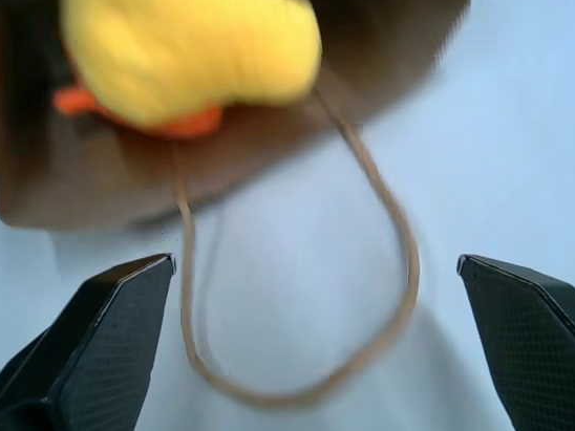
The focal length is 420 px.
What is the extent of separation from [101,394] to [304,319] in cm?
8.6

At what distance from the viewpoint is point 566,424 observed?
0.209 feet

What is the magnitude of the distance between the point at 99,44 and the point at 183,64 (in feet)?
0.082

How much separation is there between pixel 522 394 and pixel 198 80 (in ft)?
0.401

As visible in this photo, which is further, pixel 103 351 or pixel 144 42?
pixel 144 42

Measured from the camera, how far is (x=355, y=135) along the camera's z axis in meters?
0.176

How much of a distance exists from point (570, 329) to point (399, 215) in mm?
90

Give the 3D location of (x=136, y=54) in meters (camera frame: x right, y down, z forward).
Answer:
(-0.046, -0.049, 0.127)

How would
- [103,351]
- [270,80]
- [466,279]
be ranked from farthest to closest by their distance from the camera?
[270,80] > [466,279] > [103,351]

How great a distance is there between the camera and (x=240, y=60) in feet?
0.441

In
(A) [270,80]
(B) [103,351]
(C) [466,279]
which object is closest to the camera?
(B) [103,351]

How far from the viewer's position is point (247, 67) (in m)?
0.137

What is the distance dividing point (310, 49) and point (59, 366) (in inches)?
4.86

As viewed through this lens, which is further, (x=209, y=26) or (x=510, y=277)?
(x=209, y=26)

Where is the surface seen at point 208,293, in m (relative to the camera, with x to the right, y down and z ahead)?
(-0.030, 0.029, 0.156)

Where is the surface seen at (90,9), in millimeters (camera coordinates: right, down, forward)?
(-58, -60, 121)

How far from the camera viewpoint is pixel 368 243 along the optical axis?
15.2 cm

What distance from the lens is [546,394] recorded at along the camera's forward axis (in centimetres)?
6.8

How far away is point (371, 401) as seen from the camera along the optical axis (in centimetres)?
12.1

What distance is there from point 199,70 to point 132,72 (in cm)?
2.1

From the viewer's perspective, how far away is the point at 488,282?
9.1cm

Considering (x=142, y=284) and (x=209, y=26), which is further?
(x=209, y=26)

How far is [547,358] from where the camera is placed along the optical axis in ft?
0.224
